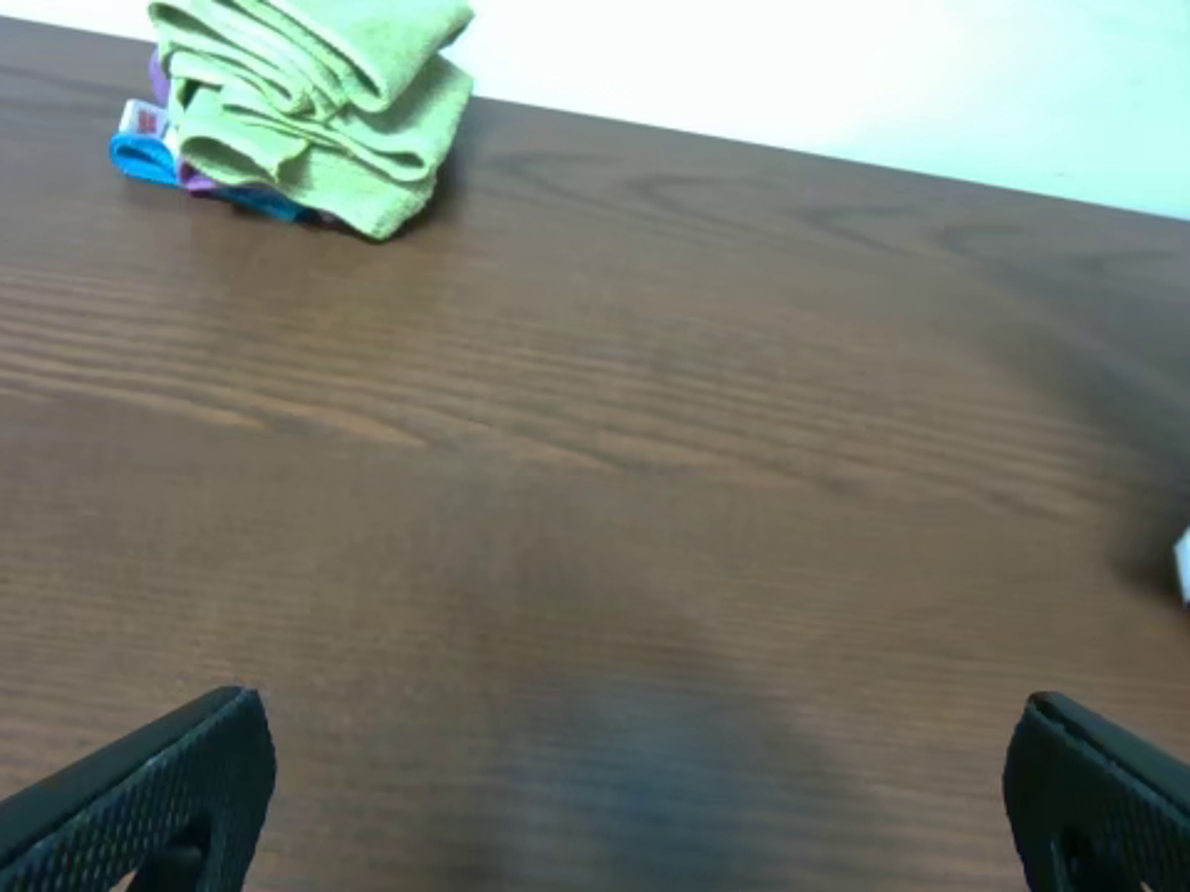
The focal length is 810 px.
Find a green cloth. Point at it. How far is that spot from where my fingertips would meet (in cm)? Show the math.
Where the fingertips would meet: at (625, 732), depth ≈ 9.5 cm
Green cloth: at (318, 112), depth ≈ 36.6 cm
Forward = object depth - fingertip depth = 36.6 - 9.5 = 27.1 cm
Right of the fingertips ≈ -14.3 cm
Down from the fingertips ≈ -18.7 cm
Straight-line distance = sqrt(forward^2 + right^2 + down^2) = sqrt(27.1^2 + (-14.3)^2 + (-18.7)^2) = 35.9 cm
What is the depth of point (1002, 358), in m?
0.441
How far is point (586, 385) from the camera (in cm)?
36.0
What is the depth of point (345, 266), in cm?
39.3
